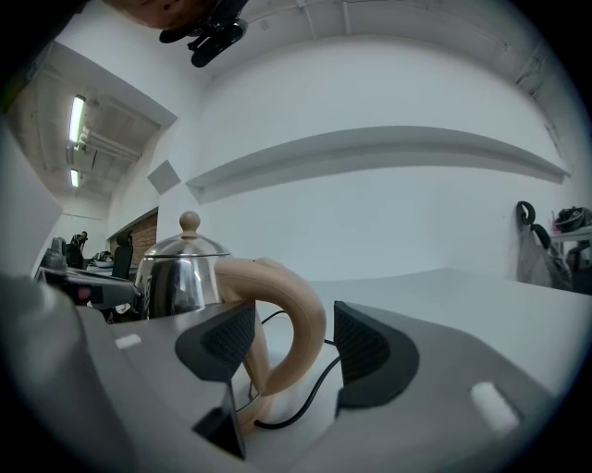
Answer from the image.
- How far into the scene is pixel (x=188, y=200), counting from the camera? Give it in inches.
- 36.4 in
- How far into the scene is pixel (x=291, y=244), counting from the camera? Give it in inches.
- 31.2 in
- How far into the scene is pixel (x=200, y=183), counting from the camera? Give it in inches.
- 37.3 in
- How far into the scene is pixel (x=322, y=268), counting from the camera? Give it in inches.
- 29.1 in
